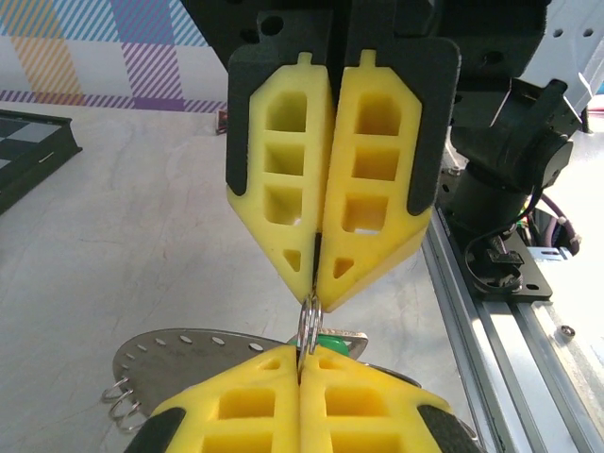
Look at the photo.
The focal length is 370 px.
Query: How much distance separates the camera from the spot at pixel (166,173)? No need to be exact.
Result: 45 centimeters
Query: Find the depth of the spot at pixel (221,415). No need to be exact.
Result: 7 centimeters
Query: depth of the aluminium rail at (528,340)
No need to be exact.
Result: 29 centimeters
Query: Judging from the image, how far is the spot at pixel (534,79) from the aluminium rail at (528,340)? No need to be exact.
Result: 20 centimeters
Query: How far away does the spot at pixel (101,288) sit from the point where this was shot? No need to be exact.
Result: 31 centimeters
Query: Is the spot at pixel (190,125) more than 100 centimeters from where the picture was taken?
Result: no
